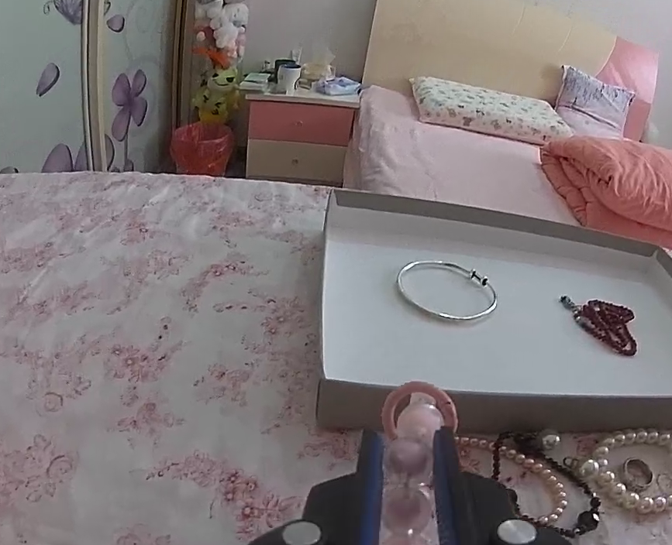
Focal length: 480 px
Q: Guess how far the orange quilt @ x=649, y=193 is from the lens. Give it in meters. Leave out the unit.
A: 1.049
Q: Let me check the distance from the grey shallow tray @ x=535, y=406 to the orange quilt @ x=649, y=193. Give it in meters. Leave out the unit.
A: 1.141
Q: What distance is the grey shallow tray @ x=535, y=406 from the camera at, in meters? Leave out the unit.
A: 0.211
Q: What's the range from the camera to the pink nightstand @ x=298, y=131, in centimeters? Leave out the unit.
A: 190.0
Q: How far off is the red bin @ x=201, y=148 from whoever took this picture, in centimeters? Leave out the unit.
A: 183.1
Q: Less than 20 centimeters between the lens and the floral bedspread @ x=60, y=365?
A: No.
